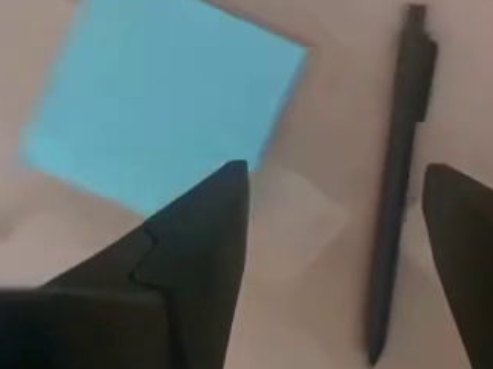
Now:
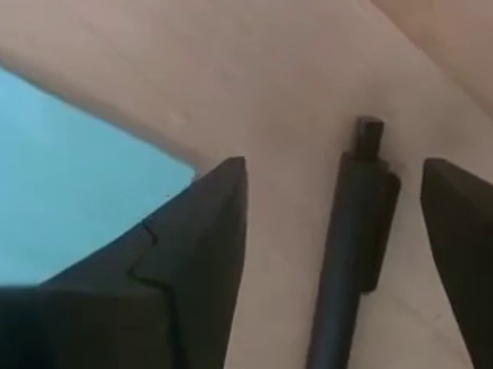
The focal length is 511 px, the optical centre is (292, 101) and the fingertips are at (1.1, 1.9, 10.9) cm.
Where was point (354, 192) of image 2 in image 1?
[409, 53]
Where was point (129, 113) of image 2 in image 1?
[259, 15]
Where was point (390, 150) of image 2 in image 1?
[430, 24]
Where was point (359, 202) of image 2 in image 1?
[413, 59]
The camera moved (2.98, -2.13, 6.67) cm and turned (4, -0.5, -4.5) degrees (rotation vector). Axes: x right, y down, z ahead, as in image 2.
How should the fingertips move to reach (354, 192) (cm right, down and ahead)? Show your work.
Match in image 1: (409, 53)
Lens distortion: small
Without the rotation = (409, 53) rotated by (-4, 0.5, 4.5) degrees = (415, 98)
Parallax in y = 98 - 192 = -94 px
Pixels from centre = 98 - 101 = -3 px
Depth = (focal length · move down - pixels from centre · move ahead) / parallax = (511 · (-2.13) - (-3) · 6.67) / (-94) = (-1088.43 - (-20.01)) / (-94) = -1068.42 / (-94) = 11.4 cm
Right of the camera = (x - centre x) · depth / focal length = (354 - 292) · 11.4 / 511 = 1.4 cm
Down from the camera = (y - centre y) · depth / focal length = (192 - 101) · 11.4 / 511 = 2.0 cm
Offset = (right, down, depth) - fingertips = (1.4, 2.0, 11.4) - (1.1, 1.9, 10.9) = (0.3, 0.1, 0.5) cm
Between the fingers? yes
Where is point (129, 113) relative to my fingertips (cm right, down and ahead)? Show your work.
Match in image 1: (259, 15)
Lens distortion: small
Without the rotation = (259, 15) rotated by (-4, 0.5, 4.5) degrees = (269, 49)
Parallax in x = 269 - 129 = 140 px
Pixels from centre = 269 - 292 = -23 px
Depth = (focal length · move right - pixels from centre · move ahead) / parallax = (511 · 2.98 - (-23) · 6.67) / 140 = (1522.78 - (-153.41)) / 140 = 1676.19 / 140 = 12.0 cm
Right of the camera = (x - centre x) · depth / focal length = (129 - 292) · 12.0 / 511 = -3.8 cm
Down from the camera = (y - centre y) · depth / focal length = (113 - 101) · 12.0 / 511 = 0.3 cm
Offset = (right, down, depth) - fingertips = (-3.8, 0.3, 12.0) - (1.1, 1.9, 10.9) = (-4.9, -1.6, 1.1) cm
Between the fingers? maybe
